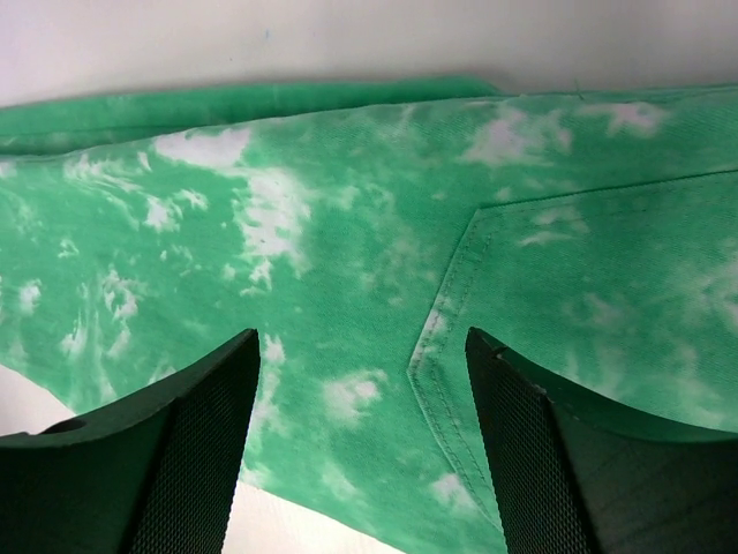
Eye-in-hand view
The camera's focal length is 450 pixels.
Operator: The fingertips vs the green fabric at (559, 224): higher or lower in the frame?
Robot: lower
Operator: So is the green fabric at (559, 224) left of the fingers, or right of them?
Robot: right
